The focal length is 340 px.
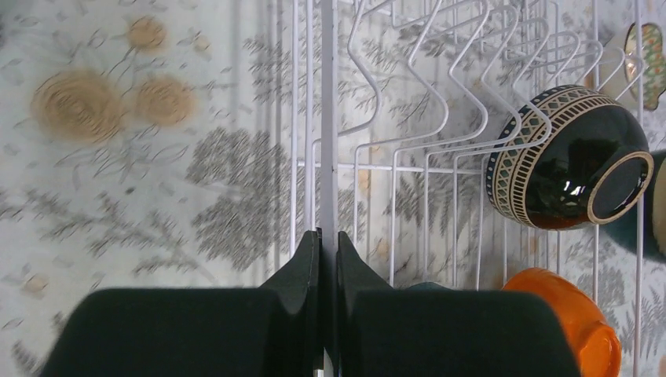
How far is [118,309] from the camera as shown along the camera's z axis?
1.30 inches

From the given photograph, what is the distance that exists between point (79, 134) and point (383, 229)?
0.669 ft

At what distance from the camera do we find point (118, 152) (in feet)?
0.61

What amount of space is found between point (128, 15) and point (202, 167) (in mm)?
94

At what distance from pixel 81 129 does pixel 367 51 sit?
0.20m

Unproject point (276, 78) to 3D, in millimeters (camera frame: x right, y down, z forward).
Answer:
(-39, -76, 227)

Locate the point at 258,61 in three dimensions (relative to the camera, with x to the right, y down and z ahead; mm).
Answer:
(-50, -86, 221)

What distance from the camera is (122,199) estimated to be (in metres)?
0.19

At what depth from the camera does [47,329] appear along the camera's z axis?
6.82 inches

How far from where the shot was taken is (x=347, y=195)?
0.25m

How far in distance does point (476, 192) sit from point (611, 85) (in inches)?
9.30

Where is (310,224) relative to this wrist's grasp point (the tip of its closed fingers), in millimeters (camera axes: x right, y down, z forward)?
(-15, 4, 89)

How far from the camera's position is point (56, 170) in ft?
0.57

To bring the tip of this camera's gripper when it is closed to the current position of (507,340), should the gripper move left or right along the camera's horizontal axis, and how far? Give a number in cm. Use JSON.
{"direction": "right", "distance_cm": 1.8}

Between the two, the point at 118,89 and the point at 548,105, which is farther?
the point at 548,105

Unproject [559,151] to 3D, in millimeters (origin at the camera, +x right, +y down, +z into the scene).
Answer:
(155, -28, 230)

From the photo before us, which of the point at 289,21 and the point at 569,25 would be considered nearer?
the point at 289,21

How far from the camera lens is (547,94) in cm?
25.2

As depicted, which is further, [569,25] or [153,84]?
[569,25]

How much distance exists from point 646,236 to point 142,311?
0.44 m

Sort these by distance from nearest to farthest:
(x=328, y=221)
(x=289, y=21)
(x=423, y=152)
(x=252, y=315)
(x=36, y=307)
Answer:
(x=252, y=315) < (x=328, y=221) < (x=36, y=307) < (x=289, y=21) < (x=423, y=152)

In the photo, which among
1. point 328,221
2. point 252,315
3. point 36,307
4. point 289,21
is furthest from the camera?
point 289,21

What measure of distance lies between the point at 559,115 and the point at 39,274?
331 mm

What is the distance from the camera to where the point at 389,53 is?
0.876 feet

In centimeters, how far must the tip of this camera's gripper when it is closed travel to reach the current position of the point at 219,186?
9.6

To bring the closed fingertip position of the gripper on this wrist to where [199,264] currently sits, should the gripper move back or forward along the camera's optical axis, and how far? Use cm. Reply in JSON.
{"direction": "forward", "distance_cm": 5.6}

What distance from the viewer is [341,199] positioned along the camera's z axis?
24.8cm
